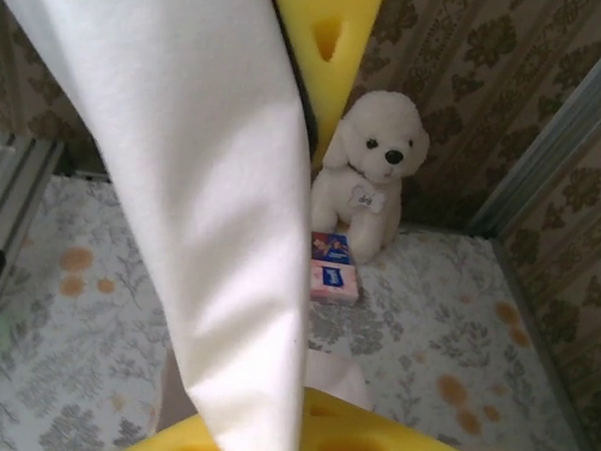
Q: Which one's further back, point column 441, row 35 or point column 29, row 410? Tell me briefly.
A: point column 441, row 35
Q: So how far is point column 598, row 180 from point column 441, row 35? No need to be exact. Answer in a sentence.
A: My estimate is 31 cm.
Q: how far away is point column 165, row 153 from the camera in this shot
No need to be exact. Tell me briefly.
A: 5 cm or so.
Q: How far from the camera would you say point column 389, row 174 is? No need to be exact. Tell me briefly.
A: 60 cm or so.
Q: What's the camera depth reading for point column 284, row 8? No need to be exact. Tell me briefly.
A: 6 cm, roughly.
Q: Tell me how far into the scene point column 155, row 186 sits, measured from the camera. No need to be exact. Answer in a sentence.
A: I'd estimate 5 cm.
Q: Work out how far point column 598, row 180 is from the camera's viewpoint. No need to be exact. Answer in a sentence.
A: The depth is 68 cm.
